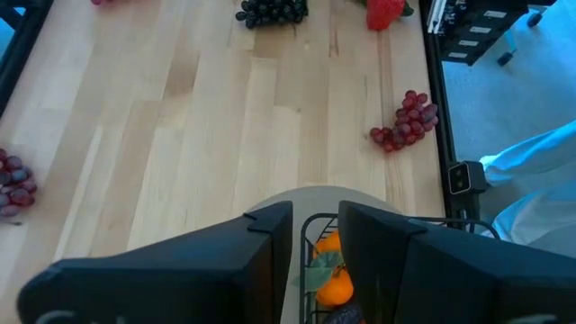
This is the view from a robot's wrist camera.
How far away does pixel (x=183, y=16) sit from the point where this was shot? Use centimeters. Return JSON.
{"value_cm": 56.3}
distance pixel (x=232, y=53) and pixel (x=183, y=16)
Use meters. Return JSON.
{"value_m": 0.132}
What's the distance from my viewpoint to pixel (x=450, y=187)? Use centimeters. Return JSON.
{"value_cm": 46.9}
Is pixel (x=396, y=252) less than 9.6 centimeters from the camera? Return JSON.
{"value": true}
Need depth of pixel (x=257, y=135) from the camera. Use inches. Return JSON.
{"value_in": 19.2}
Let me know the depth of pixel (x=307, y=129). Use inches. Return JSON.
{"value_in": 19.7}
